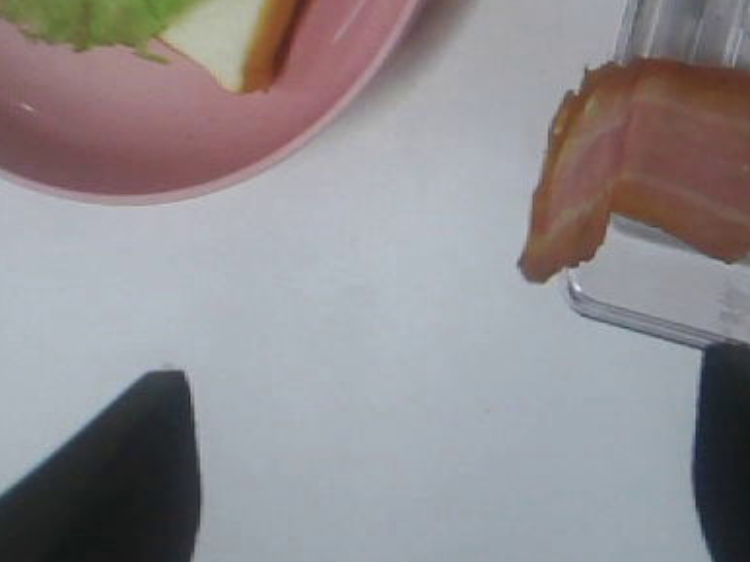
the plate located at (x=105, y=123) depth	297 mm.
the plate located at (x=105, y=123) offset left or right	94 mm left.
